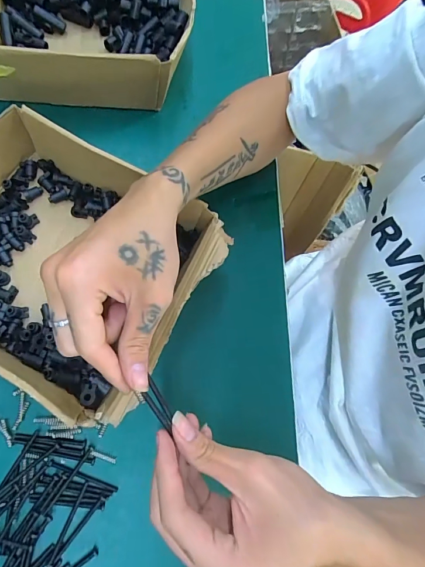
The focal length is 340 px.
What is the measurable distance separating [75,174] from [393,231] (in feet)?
0.981

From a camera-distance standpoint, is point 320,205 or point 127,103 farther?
point 320,205

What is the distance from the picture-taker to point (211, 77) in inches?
17.38

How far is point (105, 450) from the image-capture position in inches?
11.21

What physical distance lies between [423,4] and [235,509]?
0.365 m

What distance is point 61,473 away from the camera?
269 mm

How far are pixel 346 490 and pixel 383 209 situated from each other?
1.048 feet

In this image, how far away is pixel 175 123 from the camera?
1.315 feet

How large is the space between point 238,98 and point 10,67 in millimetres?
236

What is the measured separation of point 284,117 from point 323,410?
12.57 inches

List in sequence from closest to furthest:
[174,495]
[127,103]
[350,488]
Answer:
[174,495] < [127,103] < [350,488]

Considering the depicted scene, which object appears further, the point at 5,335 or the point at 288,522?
the point at 5,335

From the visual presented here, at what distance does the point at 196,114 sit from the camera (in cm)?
41.0

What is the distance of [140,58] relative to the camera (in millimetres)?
324

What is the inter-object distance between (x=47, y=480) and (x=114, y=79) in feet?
1.264

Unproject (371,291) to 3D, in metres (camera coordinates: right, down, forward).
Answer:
(0.138, 0.007, 0.347)

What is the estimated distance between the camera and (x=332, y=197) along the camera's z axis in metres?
0.613

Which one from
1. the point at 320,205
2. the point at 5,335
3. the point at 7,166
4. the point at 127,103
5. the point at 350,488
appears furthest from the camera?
the point at 320,205

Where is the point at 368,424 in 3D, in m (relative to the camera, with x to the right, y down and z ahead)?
(0.149, 0.142, 0.385)

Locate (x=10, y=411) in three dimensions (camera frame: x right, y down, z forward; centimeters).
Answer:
(-18.1, 11.3, 27.2)

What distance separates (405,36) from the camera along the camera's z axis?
0.266 metres

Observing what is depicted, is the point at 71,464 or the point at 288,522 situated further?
the point at 71,464

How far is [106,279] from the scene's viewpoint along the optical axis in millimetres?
179
